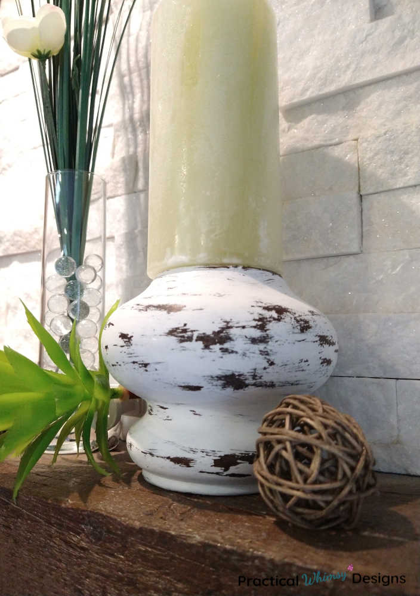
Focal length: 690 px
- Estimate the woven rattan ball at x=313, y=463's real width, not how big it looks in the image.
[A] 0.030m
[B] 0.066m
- [B] 0.066m
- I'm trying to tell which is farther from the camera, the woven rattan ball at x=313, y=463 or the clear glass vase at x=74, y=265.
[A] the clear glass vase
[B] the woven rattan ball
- [A] the clear glass vase
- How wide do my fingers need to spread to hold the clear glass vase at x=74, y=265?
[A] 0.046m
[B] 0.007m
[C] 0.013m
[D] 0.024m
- [A] 0.046m
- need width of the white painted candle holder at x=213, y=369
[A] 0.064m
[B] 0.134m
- [B] 0.134m
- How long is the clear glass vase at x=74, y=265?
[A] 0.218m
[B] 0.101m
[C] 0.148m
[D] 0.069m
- [A] 0.218m
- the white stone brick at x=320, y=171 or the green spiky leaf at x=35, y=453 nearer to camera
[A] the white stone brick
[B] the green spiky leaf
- [B] the green spiky leaf
